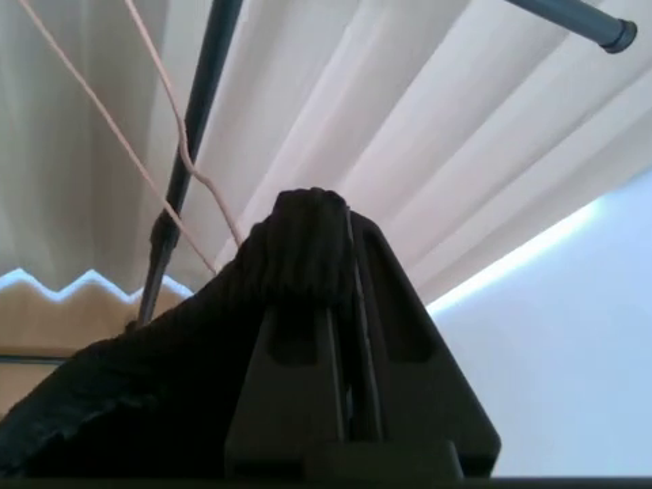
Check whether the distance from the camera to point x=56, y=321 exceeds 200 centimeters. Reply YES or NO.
NO

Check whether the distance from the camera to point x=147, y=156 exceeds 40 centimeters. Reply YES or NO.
YES

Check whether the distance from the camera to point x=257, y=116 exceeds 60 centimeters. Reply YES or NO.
YES

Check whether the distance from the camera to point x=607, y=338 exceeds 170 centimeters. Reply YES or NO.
NO

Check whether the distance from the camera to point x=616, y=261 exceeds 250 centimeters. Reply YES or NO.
NO

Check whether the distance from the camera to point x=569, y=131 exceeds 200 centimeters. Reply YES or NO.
NO

